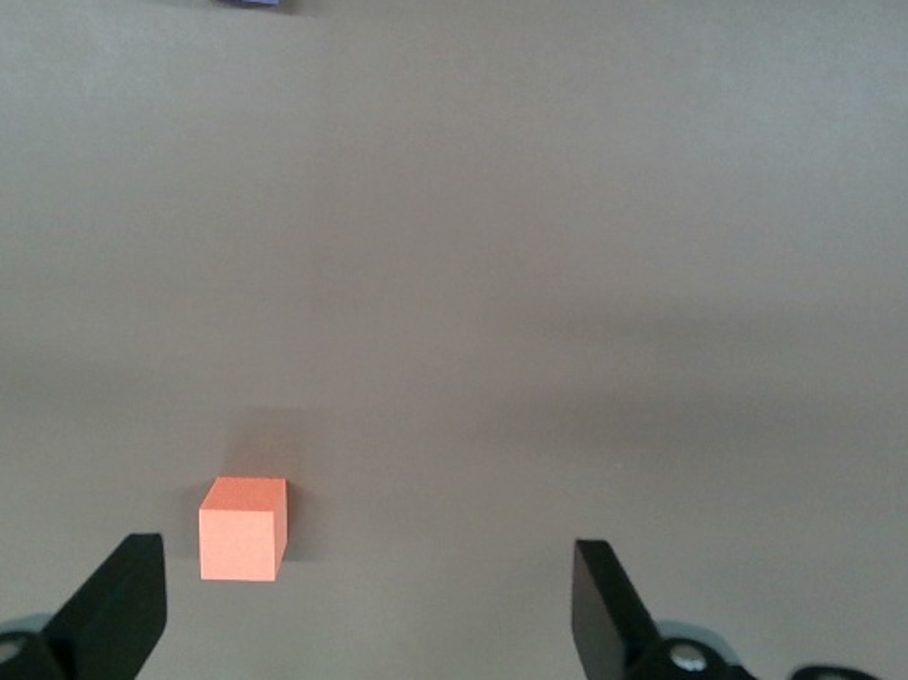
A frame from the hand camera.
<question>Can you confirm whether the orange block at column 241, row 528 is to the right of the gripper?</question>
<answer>No.</answer>
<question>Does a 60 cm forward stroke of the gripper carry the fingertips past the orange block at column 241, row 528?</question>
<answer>Yes.</answer>
